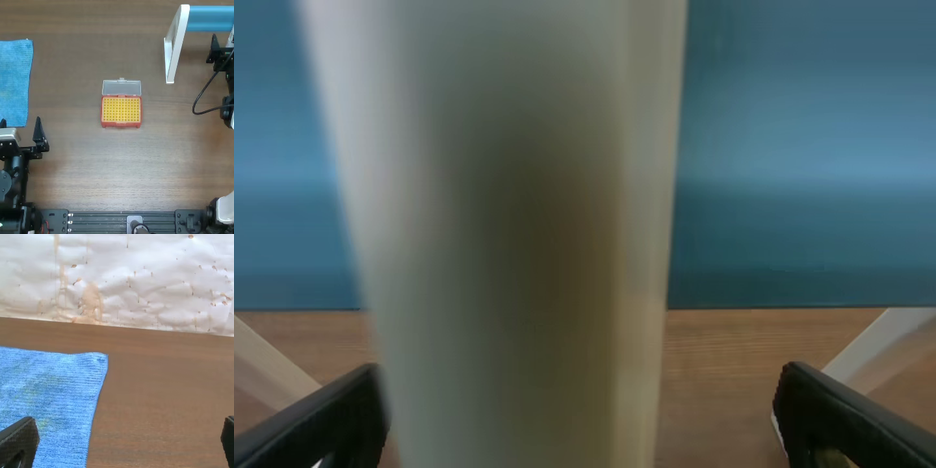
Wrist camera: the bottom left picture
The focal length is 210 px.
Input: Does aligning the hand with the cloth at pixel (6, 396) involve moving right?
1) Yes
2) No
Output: 2
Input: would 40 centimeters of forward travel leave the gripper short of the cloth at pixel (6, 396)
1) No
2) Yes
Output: 1
